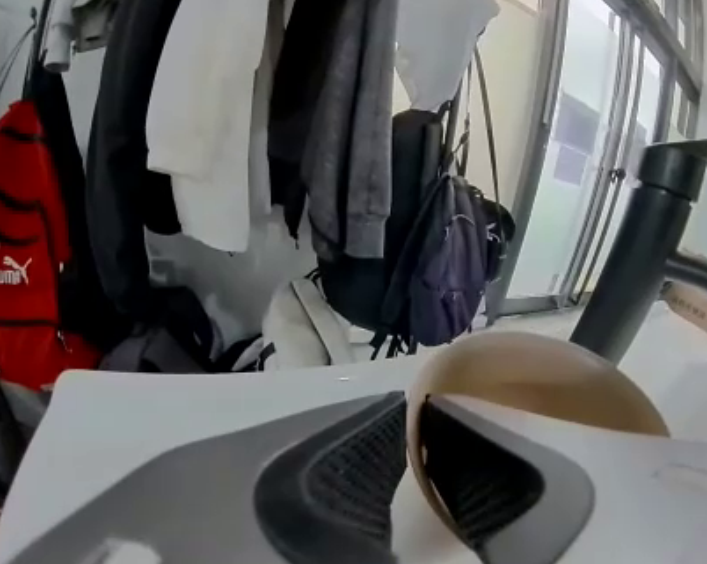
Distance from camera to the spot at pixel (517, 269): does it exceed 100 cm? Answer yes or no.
Yes.
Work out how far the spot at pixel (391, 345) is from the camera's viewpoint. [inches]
24.7
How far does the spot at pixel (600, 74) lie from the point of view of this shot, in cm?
95.1
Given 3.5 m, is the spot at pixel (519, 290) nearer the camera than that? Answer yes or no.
Yes.
